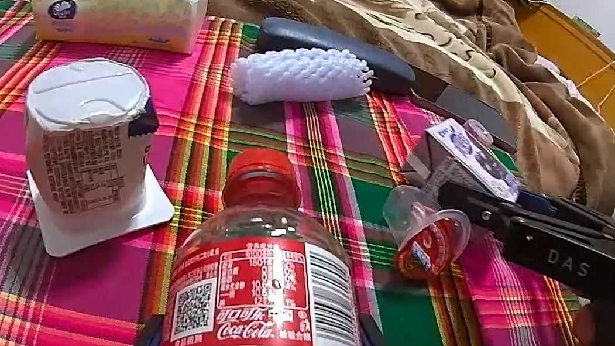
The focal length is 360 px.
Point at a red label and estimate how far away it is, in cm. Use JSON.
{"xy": [278, 291], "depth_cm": 8.9}
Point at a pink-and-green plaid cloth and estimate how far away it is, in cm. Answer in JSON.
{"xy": [2, 325], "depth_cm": 10.7}
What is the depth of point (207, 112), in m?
0.212
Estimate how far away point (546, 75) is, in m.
0.763
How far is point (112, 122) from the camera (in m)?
0.109
